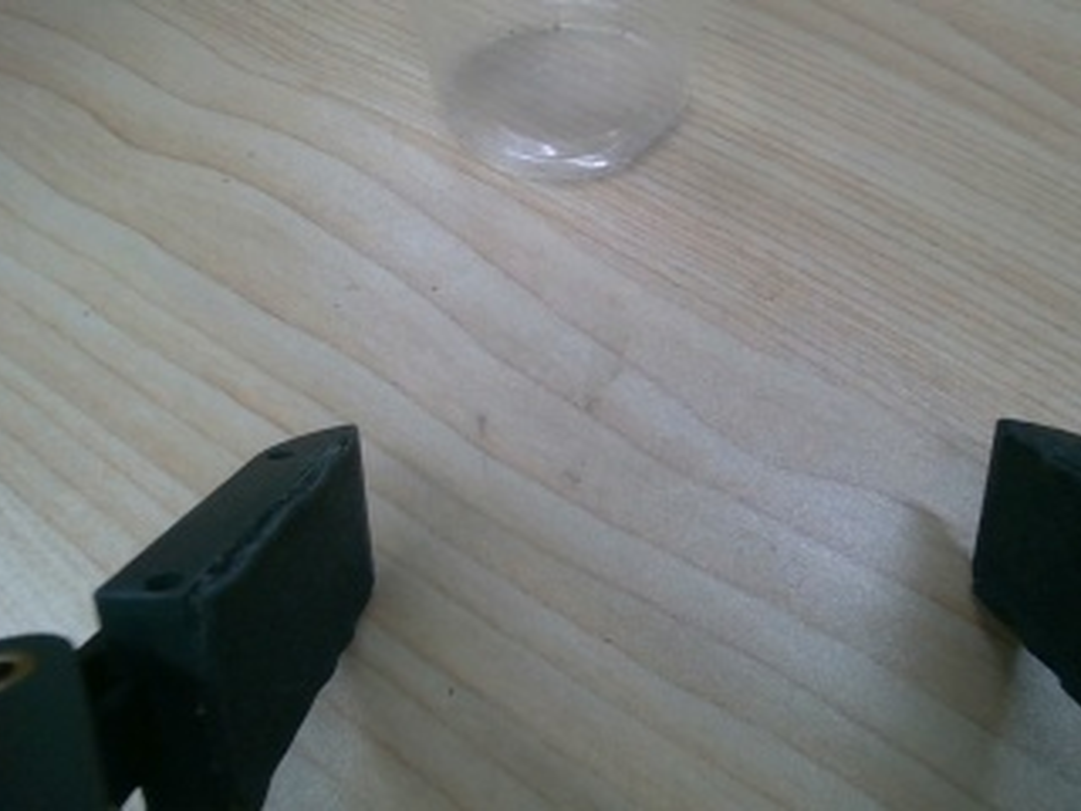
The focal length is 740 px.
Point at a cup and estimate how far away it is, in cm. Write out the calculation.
Pixel: (555, 72)
Edges: (437, 89), (684, 89)
Size in the image = 684 - 437 = 247 px
True size ~ 5.0 cm
Distance = focal length * true size / size in the image = 740 * 5.0 / 247 = 15.0 cm
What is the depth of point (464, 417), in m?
0.112
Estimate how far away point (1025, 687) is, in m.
0.093
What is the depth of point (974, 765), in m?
0.088
